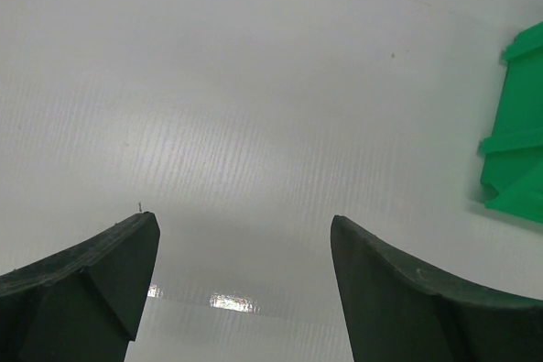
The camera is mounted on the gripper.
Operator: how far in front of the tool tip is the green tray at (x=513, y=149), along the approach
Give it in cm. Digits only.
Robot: 12.1
